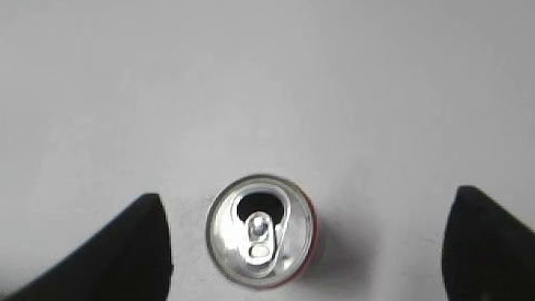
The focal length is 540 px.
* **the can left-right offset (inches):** left 0.8
